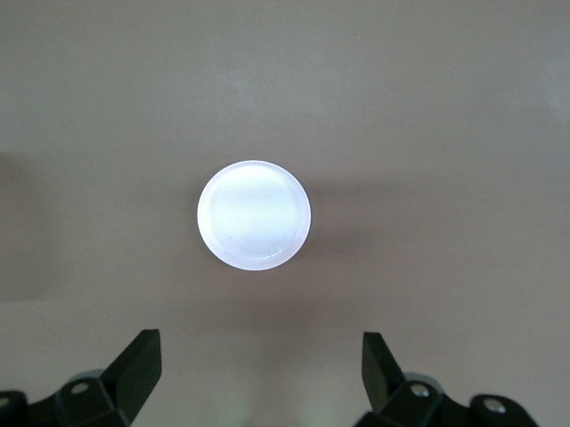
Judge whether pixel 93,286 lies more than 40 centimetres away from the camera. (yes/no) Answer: yes
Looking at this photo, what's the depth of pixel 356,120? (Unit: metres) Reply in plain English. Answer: The distance from the camera to pixel 356,120 is 0.551 metres.
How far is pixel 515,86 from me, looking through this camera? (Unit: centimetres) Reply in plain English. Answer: Relative to the camera, pixel 515,86 sits at a depth of 54.6 centimetres.
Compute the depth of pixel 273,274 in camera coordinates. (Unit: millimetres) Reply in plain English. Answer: The depth of pixel 273,274 is 605 millimetres.
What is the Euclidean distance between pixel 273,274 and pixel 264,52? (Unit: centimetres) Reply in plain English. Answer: From pixel 273,274 to pixel 264,52 it is 36.2 centimetres.
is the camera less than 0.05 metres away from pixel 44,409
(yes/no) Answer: no
